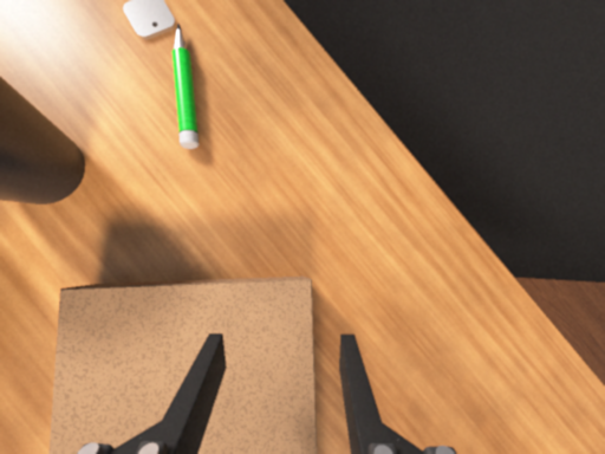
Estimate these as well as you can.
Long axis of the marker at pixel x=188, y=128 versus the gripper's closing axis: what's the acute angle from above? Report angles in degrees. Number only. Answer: 83
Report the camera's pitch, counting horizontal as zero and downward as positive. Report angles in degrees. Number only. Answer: 79
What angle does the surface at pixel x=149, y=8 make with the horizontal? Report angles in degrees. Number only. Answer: 0
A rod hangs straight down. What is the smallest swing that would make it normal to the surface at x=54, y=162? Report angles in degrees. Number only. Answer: 83
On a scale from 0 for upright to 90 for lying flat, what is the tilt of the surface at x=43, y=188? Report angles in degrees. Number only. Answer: 7
